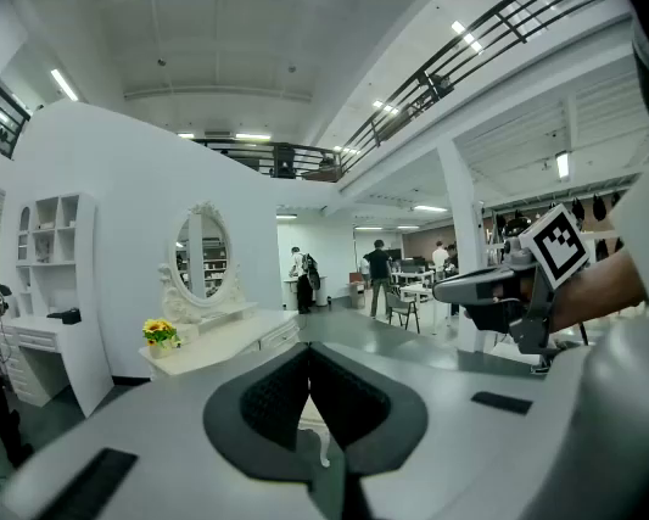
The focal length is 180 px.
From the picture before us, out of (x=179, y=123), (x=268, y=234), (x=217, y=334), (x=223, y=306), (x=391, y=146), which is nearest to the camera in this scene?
(x=217, y=334)

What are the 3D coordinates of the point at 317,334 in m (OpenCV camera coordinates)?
(-0.110, 1.229, 2.924)

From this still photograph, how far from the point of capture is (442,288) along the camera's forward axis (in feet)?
0.729

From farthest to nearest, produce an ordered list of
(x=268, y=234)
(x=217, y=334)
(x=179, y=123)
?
(x=179, y=123), (x=268, y=234), (x=217, y=334)

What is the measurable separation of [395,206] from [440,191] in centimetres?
126.7

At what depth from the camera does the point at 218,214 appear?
3.828 feet

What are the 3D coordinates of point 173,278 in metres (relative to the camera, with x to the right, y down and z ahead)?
(-0.835, 0.108, 0.833)

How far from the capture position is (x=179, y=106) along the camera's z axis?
3.388 metres

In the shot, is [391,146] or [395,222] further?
[395,222]

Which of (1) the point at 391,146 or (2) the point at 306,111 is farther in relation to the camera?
(2) the point at 306,111

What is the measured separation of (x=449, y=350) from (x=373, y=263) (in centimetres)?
248.1

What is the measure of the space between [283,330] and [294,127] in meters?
7.066

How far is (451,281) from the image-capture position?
21.3 cm

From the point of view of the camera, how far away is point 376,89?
3.896 m

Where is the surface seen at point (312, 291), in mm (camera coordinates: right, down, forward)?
(-286, 757, 4340)

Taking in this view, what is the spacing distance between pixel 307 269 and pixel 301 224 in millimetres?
1476

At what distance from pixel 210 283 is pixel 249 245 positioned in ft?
1.843

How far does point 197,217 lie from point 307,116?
6235 mm

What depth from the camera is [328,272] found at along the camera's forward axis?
5.174 metres

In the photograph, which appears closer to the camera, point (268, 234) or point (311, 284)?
point (268, 234)

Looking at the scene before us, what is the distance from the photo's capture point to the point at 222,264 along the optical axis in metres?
1.257

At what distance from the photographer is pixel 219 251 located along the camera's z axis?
48.86 inches

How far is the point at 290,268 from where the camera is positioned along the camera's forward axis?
466.4 cm
